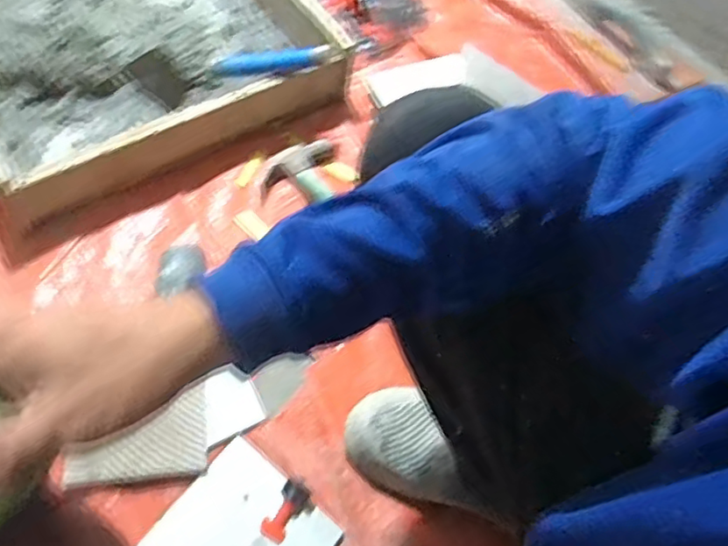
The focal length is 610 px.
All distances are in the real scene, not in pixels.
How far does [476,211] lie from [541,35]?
34.29 inches

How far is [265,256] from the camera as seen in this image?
0.886 ft

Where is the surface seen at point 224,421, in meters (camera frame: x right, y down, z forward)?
(-0.159, 0.165, 0.668)

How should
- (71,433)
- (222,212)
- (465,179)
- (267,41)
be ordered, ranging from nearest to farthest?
(71,433)
(465,179)
(222,212)
(267,41)

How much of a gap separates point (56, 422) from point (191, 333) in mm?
63

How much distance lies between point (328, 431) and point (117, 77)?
0.595 metres

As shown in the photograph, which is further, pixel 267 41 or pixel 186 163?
pixel 267 41

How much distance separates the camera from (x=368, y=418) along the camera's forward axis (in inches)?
25.85

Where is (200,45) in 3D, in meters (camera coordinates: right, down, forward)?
(-0.263, -0.361, 0.931)

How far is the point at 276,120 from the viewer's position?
884mm

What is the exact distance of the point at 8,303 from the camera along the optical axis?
2.242 ft

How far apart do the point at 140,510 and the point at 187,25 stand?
72.7 centimetres

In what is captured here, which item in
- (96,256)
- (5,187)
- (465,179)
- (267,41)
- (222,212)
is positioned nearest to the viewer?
(465,179)

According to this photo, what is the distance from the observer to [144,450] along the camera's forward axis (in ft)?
2.071

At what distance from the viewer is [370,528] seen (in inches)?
25.25

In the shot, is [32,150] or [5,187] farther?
[32,150]

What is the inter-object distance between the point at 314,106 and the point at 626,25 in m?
0.583

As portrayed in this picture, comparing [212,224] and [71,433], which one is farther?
[212,224]

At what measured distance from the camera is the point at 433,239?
0.956 ft

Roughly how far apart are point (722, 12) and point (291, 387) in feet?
3.078

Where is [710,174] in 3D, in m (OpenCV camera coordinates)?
(0.127, -0.037, 0.244)

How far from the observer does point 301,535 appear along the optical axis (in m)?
0.627

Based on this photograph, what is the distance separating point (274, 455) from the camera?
0.660 m
